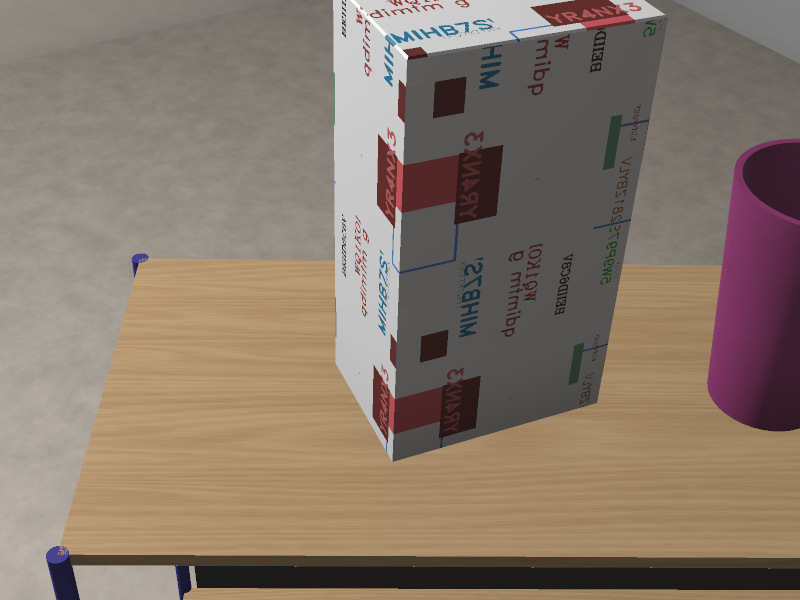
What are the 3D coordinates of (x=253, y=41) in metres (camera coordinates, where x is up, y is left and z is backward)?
(0.767, 0.435, -3.365)

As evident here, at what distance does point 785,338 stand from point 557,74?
0.15 meters

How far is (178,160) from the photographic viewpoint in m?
2.81

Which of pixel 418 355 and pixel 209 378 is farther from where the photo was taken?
pixel 209 378

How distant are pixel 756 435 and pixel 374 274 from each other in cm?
18.2

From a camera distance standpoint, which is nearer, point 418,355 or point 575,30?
point 575,30

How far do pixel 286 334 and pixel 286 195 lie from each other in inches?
86.77

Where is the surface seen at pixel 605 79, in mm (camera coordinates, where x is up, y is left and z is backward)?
(76, -71, -390)

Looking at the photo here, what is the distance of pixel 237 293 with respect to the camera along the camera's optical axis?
54.9 centimetres

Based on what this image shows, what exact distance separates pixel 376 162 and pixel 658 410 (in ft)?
0.59

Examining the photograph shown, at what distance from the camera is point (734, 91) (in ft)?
10.50

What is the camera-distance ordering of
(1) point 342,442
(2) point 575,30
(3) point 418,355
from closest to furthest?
(2) point 575,30
(3) point 418,355
(1) point 342,442

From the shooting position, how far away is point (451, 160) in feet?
1.26

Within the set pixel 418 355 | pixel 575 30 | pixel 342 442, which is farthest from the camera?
pixel 342 442

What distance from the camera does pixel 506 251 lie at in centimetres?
41.8

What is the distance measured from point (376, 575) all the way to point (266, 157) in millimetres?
1634

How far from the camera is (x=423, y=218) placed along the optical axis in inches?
15.48

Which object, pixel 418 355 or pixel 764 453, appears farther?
pixel 764 453

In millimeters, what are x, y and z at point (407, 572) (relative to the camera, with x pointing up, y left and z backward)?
(-331, -9, -1378)

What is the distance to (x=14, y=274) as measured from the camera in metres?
2.42

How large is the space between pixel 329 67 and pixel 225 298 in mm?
2782

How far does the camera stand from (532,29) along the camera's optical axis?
372 millimetres

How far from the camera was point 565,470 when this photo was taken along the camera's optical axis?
46.2 cm
